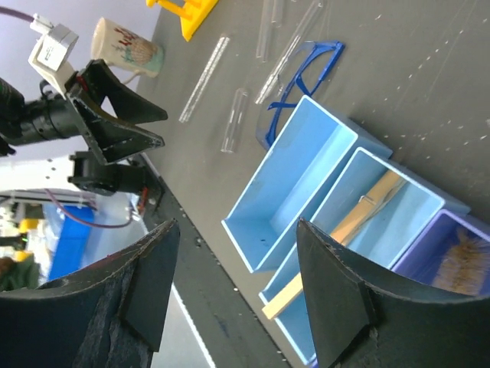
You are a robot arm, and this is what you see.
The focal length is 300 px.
- Seen from the camera, to align the gripper with the small brush seen at (465,264), should I move the small brush seen at (465,264) left or right?
a: right
b: left
- b
- If you push the small brush seen at (465,264) sideways from its right side, as seen from the camera, does it move toward the gripper or away from the gripper?
a: away from the gripper
b: toward the gripper
- b
